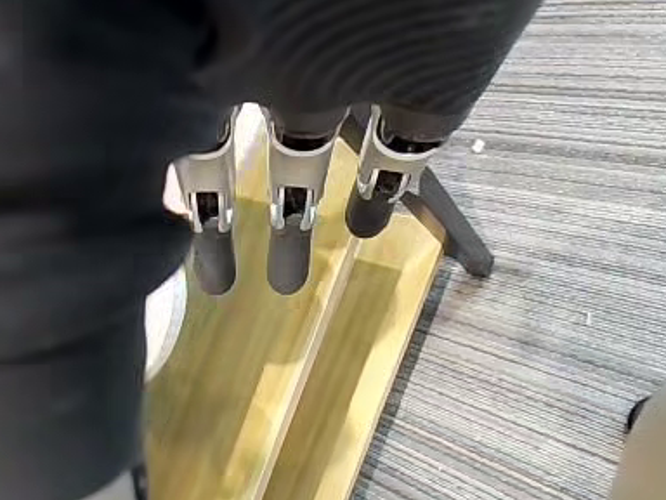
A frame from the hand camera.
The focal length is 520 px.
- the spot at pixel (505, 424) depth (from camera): 20.4 inches
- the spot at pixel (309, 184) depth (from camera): 5.5 inches
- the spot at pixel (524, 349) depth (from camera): 20.9 inches
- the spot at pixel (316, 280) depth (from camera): 15.3 inches
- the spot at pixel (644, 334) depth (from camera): 19.3 inches
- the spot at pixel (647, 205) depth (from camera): 20.4 inches
